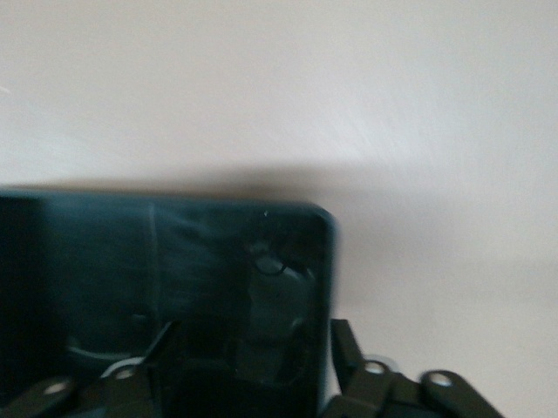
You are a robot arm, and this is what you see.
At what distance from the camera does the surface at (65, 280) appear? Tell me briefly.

26.9cm or so.

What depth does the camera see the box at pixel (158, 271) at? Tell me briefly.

Estimated at 26.2cm.

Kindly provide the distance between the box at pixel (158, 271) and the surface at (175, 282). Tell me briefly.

It comes to 1.6cm.

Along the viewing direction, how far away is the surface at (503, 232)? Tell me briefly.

It's 24.7cm away.

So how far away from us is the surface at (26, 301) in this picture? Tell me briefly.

Approximately 25.7cm.

